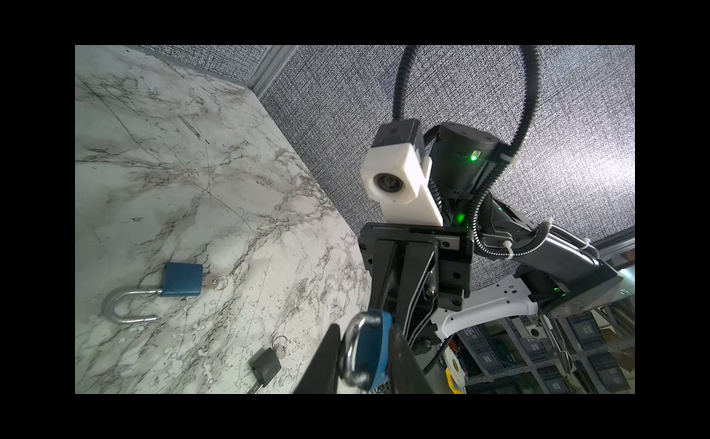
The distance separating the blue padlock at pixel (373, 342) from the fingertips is 0.8 inches.
